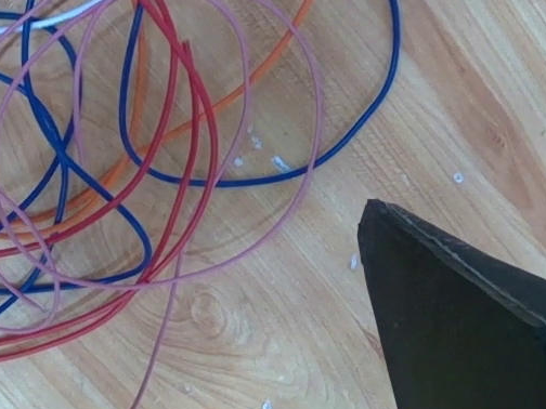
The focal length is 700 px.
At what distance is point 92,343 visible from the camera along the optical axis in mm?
210

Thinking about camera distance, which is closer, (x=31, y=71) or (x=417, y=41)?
(x=31, y=71)

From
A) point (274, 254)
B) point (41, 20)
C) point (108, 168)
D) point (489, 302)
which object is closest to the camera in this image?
point (489, 302)

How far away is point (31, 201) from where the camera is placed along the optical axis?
0.185 m

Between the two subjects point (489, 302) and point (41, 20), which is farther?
point (41, 20)

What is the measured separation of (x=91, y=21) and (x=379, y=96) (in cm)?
8.4

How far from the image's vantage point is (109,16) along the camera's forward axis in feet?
0.593

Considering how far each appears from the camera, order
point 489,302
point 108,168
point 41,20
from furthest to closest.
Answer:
point 108,168 > point 41,20 > point 489,302

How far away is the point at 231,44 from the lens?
19.1cm

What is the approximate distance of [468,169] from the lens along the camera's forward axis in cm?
22.1

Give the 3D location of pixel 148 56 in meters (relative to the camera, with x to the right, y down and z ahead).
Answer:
(-0.034, -0.041, 0.187)

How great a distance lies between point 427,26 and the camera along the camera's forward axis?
0.203m

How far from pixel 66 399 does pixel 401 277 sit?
0.129 metres

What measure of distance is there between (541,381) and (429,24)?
0.451 feet

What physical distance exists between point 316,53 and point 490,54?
0.052 meters

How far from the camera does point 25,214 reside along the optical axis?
7.33 inches

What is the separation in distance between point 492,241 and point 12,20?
15.8 cm

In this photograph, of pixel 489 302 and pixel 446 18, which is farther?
pixel 446 18

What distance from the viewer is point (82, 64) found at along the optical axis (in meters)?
0.183

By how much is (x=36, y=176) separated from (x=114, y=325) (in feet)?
0.170

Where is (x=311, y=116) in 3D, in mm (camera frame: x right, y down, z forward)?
(10, -26, 204)

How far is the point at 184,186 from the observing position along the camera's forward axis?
19.4 centimetres

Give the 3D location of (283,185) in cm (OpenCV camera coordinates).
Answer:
(0.2, -0.6, 20.8)
